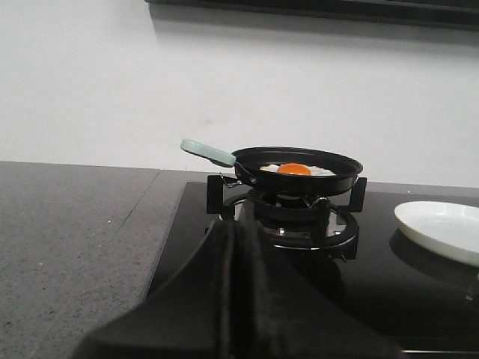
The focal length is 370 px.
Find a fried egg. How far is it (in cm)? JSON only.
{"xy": [295, 167], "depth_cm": 45.7}
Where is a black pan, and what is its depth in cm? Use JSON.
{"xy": [325, 185], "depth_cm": 39.3}
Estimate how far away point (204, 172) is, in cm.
74.9
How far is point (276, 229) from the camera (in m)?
0.430
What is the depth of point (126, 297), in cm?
31.0
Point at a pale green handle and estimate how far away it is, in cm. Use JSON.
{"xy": [220, 157], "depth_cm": 38.9}
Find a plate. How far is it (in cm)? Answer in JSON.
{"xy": [443, 227], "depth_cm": 50.2}
